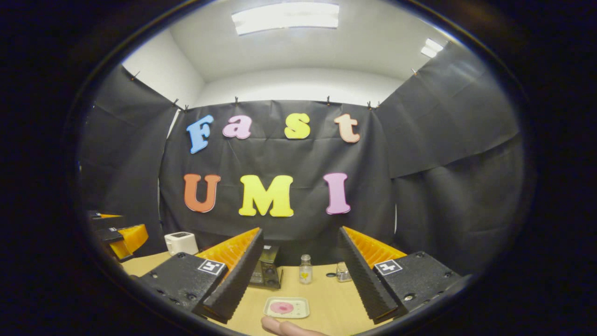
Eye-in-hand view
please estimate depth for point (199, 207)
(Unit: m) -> 0.844m
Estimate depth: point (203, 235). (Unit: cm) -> 79.2cm
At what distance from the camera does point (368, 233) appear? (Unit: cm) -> 88.2cm
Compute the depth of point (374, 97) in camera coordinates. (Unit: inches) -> 65.6in
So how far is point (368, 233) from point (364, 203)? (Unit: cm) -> 24.5cm
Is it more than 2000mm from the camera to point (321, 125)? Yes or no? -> No
